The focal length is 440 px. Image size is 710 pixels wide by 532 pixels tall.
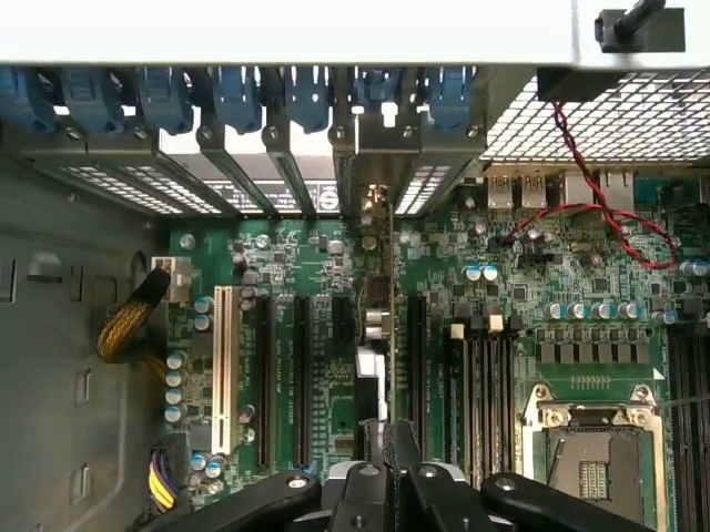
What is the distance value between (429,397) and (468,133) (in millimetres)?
152

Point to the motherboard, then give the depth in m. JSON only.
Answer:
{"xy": [333, 334], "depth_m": 0.236}

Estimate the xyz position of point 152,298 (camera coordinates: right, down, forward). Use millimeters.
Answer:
(-84, 11, 181)

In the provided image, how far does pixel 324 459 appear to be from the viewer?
23.5cm

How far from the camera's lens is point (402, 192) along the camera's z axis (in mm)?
181

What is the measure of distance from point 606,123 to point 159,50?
0.505 ft

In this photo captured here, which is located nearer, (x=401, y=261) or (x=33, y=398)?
(x=33, y=398)

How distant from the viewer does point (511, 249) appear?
243mm

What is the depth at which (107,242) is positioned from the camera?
0.642ft

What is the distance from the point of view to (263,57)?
93 millimetres

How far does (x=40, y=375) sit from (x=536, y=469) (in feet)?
0.771

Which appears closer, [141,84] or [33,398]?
[141,84]

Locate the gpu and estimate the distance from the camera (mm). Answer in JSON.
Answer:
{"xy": [375, 334], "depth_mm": 178}

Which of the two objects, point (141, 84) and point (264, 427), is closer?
point (141, 84)

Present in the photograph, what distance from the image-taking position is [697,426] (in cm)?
23.3

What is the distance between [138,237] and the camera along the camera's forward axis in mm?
223

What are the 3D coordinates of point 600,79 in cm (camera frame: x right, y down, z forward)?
(5.8, -4.5, 10.2)

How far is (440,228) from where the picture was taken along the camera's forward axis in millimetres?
244

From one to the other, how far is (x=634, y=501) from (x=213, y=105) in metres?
0.279
